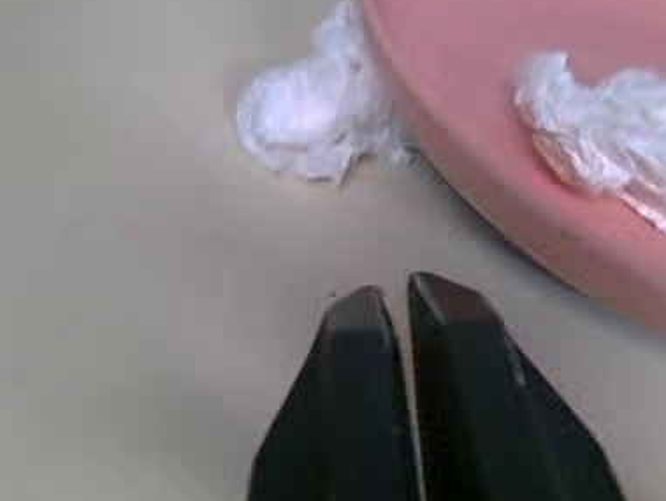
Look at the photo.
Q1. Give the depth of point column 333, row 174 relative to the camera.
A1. 7.8in

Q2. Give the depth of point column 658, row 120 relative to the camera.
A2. 7.4in

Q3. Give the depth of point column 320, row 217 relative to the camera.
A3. 7.7in

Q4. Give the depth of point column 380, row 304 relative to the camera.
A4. 3.3in

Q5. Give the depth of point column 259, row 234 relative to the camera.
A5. 7.5in

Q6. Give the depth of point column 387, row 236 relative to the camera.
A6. 7.7in

